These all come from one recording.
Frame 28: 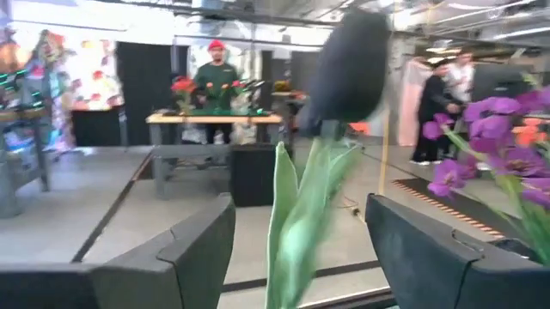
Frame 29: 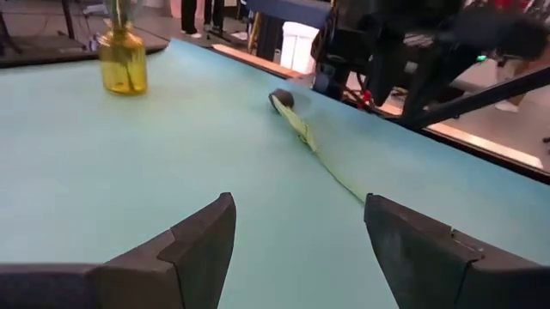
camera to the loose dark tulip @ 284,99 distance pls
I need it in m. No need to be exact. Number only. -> 0.4
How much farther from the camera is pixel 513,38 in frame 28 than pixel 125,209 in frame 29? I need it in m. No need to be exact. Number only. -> 4.1
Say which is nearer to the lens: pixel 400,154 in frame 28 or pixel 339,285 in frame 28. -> pixel 339,285 in frame 28
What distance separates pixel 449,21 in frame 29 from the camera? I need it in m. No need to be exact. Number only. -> 0.2
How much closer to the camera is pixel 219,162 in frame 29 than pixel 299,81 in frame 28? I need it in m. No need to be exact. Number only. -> 2.8
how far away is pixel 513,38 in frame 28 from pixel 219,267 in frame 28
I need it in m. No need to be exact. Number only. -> 6.0
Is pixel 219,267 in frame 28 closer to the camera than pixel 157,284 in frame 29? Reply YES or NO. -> NO
